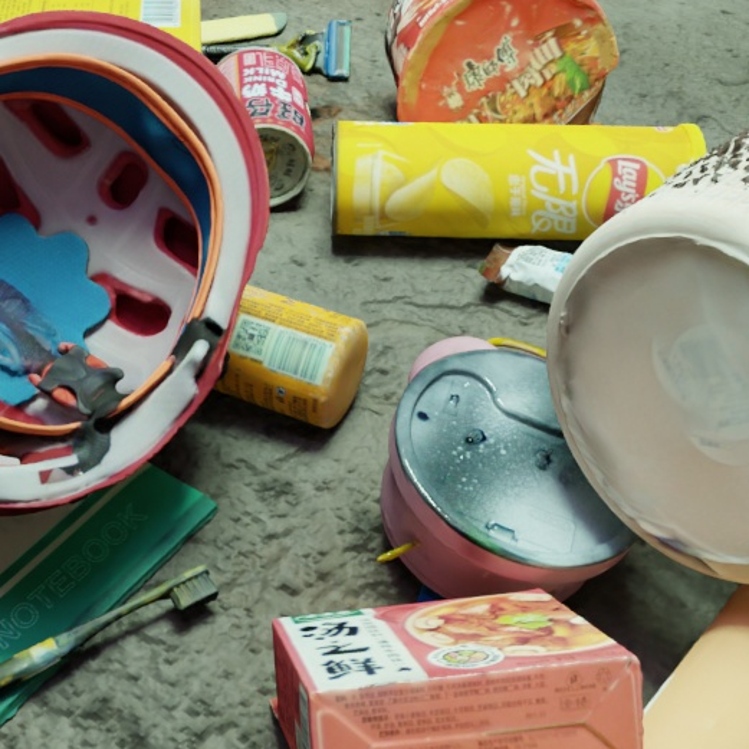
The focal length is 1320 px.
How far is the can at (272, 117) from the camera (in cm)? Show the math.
Edges: (240, 48), (296, 196)
Actual size across the view ~ 10.0 cm
Apparent size = sqrt((296 - 240)**2 + (196 - 48)**2) = 158 px
Distance = focal length * actual size / apparent size = 1320 * 10.0 / 158 = 83.5 cm
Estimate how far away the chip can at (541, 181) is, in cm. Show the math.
Edges: (333, 150), (705, 152)
Actual size across the view ~ 22.1 cm
Apparent size = sqrt((705 - 333)**2 + (152 - 150)**2) = 372 px
Distance = focal length * actual size / apparent size = 1320 * 22.1 / 372 = 78.4 cm
